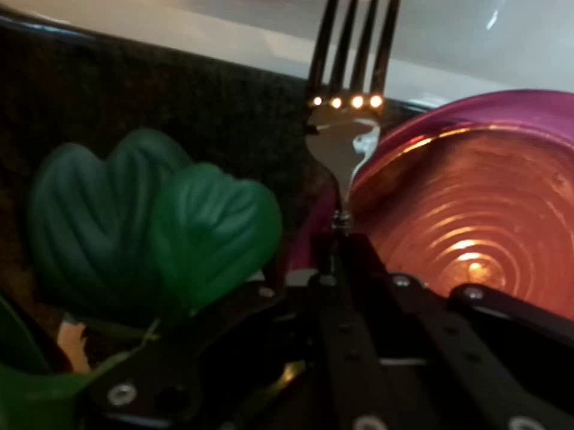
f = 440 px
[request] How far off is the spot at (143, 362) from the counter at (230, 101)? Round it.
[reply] ~0.13 metres
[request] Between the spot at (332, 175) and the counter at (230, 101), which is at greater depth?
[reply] The counter at (230, 101)
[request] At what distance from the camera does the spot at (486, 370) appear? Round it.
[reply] ~0.09 metres
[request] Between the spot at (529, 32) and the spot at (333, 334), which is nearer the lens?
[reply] The spot at (333, 334)
